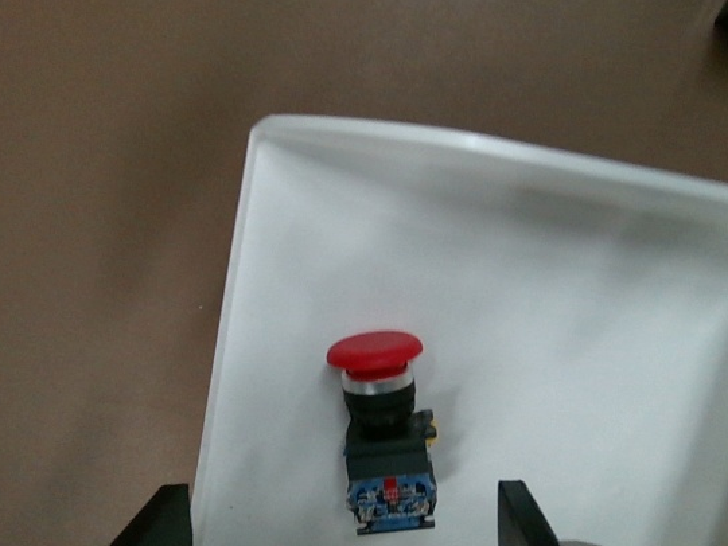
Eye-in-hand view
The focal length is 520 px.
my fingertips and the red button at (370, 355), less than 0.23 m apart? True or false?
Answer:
true
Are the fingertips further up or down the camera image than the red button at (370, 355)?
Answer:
down
